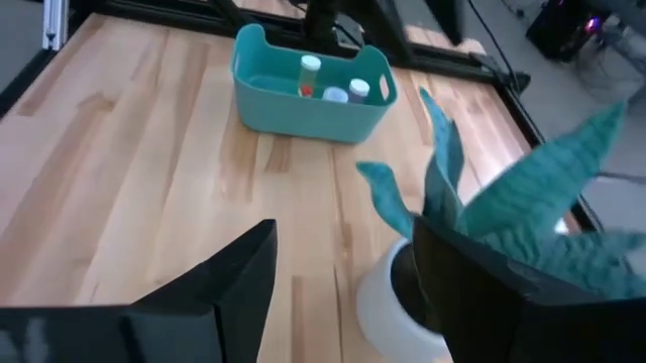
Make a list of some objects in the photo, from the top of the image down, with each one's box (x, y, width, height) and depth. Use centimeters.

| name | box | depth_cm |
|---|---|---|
| teal plastic bin | [231, 24, 166, 119] | 49.1 |
| small bottle | [298, 55, 23, 43] | 44.2 |
| small bottle | [349, 79, 21, 25] | 43.2 |
| small bottle | [322, 87, 26, 16] | 41.3 |
| green snake plant | [356, 89, 290, 210] | 22.4 |
| white plant pot | [356, 239, 94, 124] | 26.7 |

